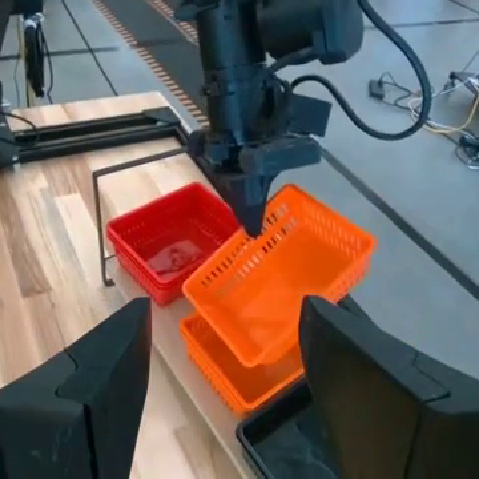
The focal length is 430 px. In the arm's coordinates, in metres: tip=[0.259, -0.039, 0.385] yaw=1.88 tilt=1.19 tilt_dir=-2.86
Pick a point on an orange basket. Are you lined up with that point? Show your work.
Orange basket: at (221, 379)
Where the gripper would land if lowered vertically: below the image
Offset right in the image ≈ 0.053 m
Offset up in the image ≈ 0.162 m
Image right, in the arm's axes = (cos(yaw), sin(yaw)) = (cos(1.88), sin(1.88)) = (-0.304, 0.953)
Image up, in the arm's axes = (-sin(yaw), cos(yaw)) = (-0.953, -0.304)
Move = offset right × image right + offset up × image up = 0.053 × (-0.304, 0.953) + 0.162 × (-0.953, -0.304) = (-0.170, 0.001) m
Target = tip + move = (0.259, -0.039) + (-0.170, 0.001) = (0.089, -0.038) m
Length of the move = √((-0.170)² + 0.001²) = 0.170 m
Lined up (within 0.02 m)? 0.170 ≥ 0.02, so no
